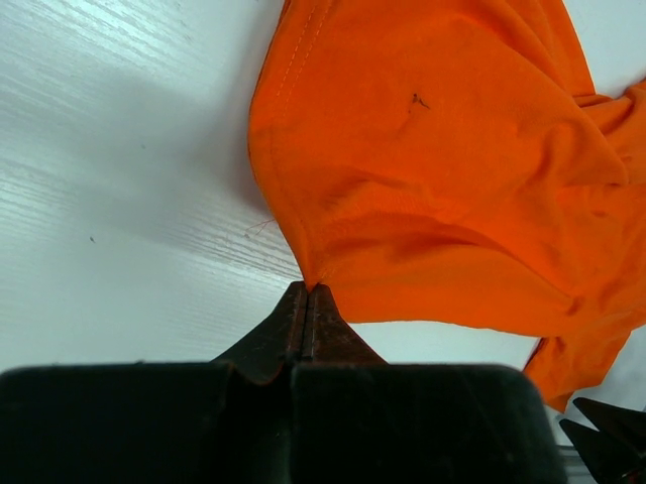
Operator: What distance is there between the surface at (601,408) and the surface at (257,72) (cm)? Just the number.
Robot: 52.0
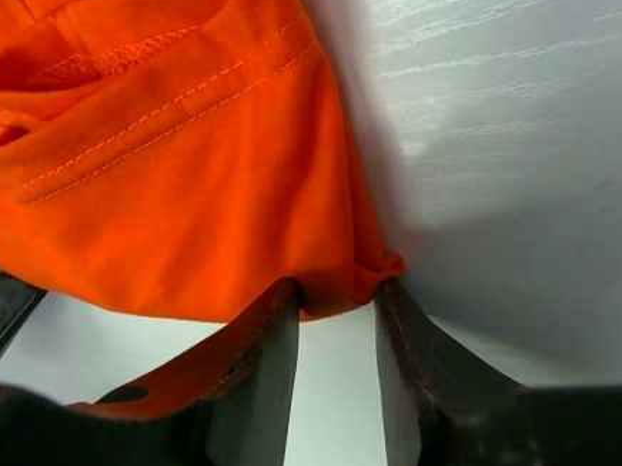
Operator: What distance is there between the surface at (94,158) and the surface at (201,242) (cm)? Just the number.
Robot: 3.6
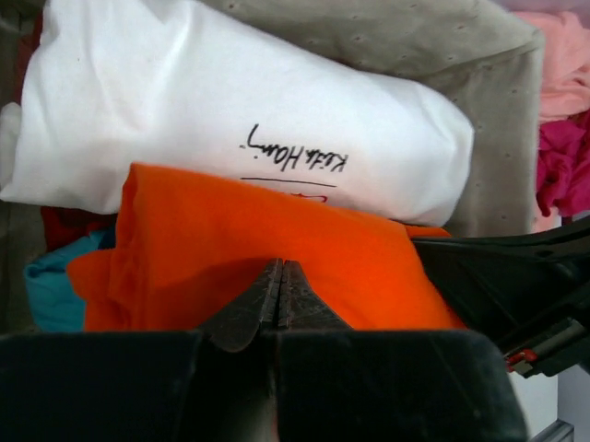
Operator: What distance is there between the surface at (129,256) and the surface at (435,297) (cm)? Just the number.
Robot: 17.8
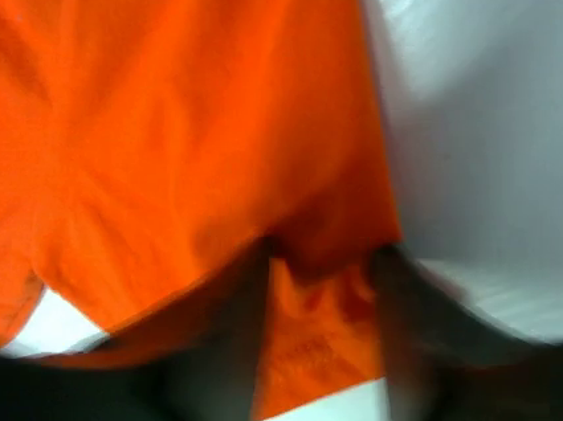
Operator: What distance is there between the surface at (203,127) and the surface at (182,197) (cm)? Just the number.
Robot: 2.5
